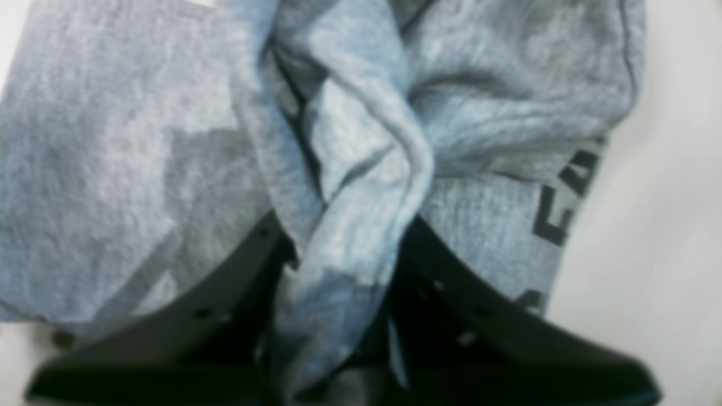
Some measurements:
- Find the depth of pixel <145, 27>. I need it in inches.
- 4.7 inches
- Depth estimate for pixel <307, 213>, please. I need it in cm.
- 8.6 centimeters
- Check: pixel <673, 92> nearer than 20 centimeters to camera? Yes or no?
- Yes
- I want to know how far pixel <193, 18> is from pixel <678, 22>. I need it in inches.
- 8.0 inches
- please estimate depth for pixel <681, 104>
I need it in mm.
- 136 millimeters
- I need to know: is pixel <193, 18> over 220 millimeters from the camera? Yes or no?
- No
